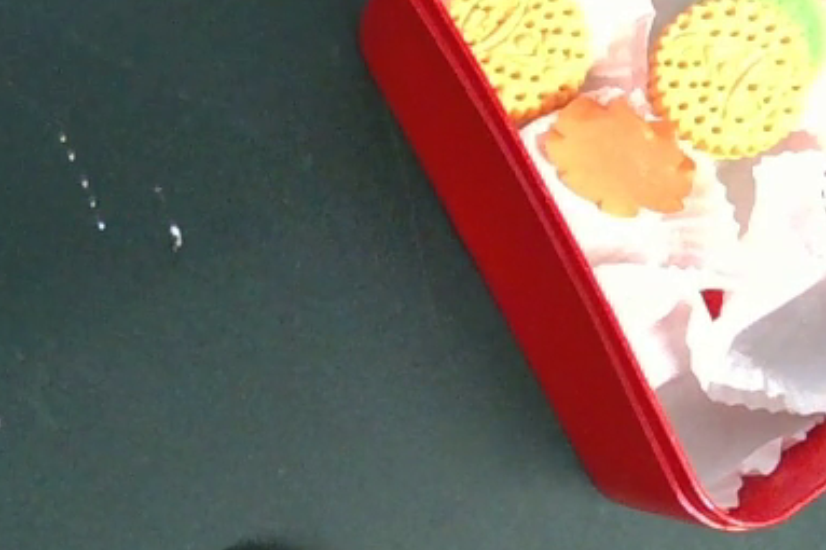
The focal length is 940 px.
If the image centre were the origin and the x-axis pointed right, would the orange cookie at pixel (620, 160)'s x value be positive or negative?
Positive.
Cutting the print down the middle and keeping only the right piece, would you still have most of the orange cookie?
Yes.
